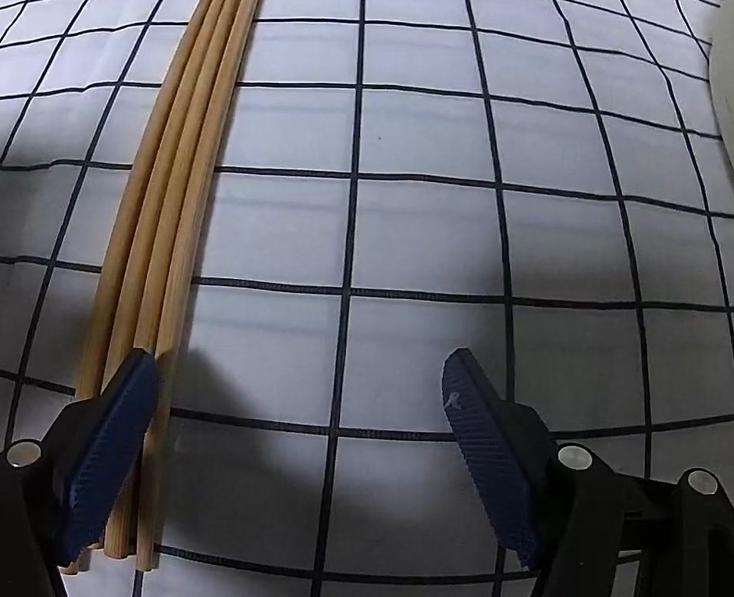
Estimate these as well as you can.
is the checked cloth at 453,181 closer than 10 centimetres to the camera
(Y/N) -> N
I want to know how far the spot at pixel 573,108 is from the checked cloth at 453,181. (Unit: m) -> roughly 0.066 metres
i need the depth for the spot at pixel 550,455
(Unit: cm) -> roughly 8.1 centimetres
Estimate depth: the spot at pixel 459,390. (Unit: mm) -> roughly 110 millimetres
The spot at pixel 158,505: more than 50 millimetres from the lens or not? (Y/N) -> Y
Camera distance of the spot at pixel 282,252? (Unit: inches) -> roughly 5.4 inches
